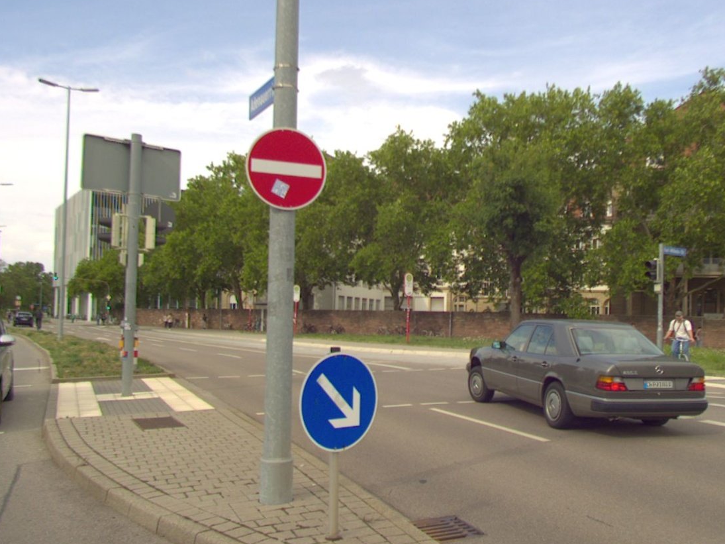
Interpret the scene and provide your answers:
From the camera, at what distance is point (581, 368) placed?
7.88 m

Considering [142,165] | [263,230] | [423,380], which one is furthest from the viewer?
[263,230]

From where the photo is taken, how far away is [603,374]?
7493 millimetres

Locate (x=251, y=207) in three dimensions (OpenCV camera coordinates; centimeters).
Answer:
(-1010, -579, 6217)

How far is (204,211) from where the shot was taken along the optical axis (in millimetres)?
67175

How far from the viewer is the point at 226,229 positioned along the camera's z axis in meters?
65.2

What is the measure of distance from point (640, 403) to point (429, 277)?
5070 cm

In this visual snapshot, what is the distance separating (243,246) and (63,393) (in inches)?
1899

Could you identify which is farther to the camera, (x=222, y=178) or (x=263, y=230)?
(x=222, y=178)

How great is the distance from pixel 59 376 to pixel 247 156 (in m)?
11.8

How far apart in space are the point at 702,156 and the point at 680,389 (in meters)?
37.7

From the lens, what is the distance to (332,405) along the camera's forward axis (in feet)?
35.5

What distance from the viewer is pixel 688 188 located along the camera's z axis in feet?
128

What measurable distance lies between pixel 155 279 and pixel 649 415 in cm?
6798

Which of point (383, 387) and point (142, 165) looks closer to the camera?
point (142, 165)

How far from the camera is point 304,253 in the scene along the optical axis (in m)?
56.5

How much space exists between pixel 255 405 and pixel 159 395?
2269mm

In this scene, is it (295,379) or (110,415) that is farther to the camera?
(295,379)

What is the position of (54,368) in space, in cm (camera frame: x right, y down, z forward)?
(-760, 235, 1692)

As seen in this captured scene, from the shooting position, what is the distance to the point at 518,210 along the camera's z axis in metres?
29.8

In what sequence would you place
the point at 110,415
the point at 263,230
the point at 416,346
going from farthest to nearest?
1. the point at 263,230
2. the point at 416,346
3. the point at 110,415

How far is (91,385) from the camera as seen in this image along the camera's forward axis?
1394 cm

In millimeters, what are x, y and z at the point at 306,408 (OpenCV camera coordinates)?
(-853, 2077, 10337)
